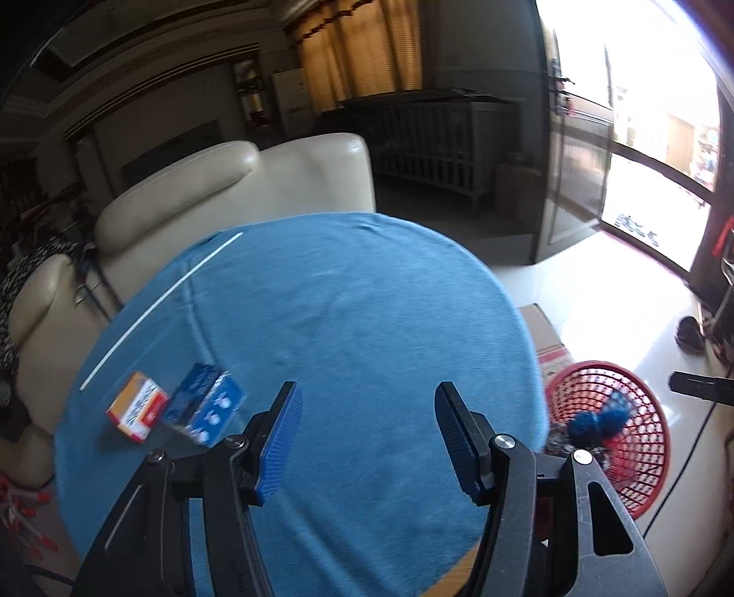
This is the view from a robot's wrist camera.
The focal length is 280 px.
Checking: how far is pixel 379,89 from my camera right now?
Estimated at 2411 millimeters.

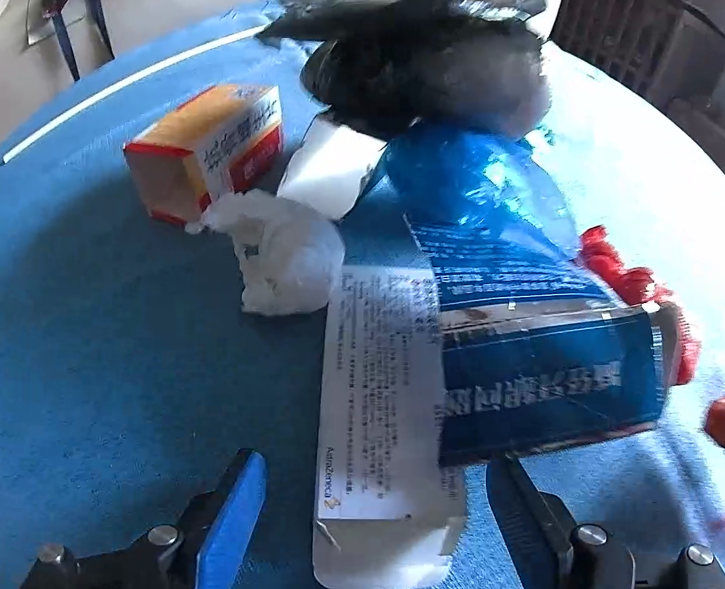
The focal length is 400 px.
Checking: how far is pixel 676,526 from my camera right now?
Estimated at 109 millimeters.

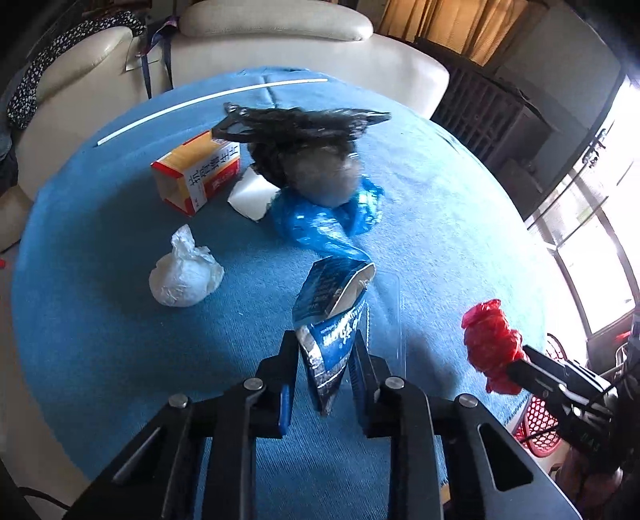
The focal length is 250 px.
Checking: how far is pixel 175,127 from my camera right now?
Estimated at 291 millimeters.

